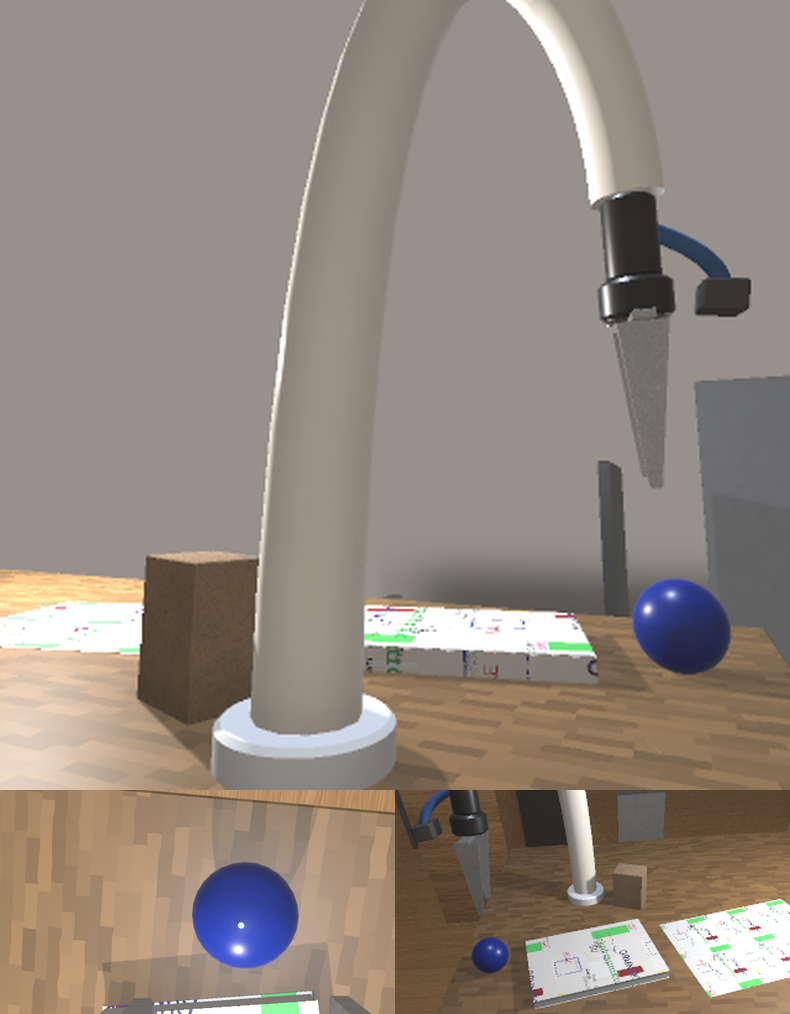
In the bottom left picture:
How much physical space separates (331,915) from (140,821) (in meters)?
0.153

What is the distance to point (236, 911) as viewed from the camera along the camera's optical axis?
0.659 ft

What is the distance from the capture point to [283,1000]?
10.30 inches

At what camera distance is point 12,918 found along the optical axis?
11.87 inches

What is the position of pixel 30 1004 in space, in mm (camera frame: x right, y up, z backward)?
(-135, -82, -309)

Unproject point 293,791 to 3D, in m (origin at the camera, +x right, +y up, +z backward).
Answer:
(0.260, 0.298, -0.978)

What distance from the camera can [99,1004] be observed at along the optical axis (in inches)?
11.73

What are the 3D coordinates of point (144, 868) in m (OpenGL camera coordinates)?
(-0.039, 0.025, -0.276)

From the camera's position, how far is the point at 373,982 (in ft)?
0.841

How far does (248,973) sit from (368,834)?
12.9cm

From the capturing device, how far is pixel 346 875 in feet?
0.819

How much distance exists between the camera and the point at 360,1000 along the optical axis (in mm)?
260

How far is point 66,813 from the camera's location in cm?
28.1

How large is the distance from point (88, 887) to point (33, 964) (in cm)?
7.9

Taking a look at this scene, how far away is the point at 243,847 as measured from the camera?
0.260 metres
